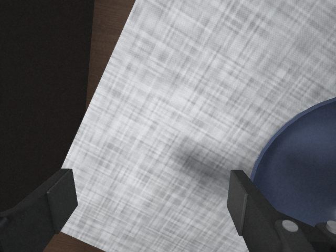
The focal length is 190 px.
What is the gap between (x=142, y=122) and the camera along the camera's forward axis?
0.196 meters

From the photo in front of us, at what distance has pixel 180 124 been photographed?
19.6cm

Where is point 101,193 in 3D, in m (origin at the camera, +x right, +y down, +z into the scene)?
(-0.078, 0.079, 0.222)

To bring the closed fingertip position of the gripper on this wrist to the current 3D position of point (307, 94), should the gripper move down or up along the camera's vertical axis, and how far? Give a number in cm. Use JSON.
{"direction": "up", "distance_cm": 6.6}

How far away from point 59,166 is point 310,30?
0.794 metres

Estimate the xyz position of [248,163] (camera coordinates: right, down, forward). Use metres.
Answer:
(0.088, 0.041, 0.205)

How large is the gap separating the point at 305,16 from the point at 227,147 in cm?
13.6

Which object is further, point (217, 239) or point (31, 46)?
point (31, 46)

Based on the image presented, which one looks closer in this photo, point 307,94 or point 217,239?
point 307,94

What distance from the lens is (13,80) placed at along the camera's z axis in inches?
16.56

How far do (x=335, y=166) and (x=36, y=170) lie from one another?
0.688m

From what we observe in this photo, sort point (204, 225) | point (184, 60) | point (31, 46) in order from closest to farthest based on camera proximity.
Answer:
point (184, 60) < point (204, 225) < point (31, 46)

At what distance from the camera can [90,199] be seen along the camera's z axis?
8.86 inches

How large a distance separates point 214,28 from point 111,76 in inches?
4.10

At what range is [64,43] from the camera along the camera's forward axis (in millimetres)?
578

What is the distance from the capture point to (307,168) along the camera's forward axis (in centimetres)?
20.0

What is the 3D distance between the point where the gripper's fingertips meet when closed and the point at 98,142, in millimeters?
118

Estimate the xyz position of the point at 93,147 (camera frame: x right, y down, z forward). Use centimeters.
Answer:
(-8.1, 2.4, 20.6)

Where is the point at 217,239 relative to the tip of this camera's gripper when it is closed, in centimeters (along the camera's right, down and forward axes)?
(7.1, 10.6, 12.8)

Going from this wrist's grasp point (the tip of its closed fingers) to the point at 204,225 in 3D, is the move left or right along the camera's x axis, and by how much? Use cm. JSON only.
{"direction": "right", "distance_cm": 5.3}

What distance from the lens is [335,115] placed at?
0.175m

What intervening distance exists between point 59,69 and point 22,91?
15.8cm

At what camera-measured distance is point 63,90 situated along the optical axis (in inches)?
24.61

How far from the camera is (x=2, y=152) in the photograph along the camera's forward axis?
1.420 feet

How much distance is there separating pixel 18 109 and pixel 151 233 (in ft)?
1.431

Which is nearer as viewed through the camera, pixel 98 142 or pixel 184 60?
pixel 184 60

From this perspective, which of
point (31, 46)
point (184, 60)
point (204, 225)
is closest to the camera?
point (184, 60)
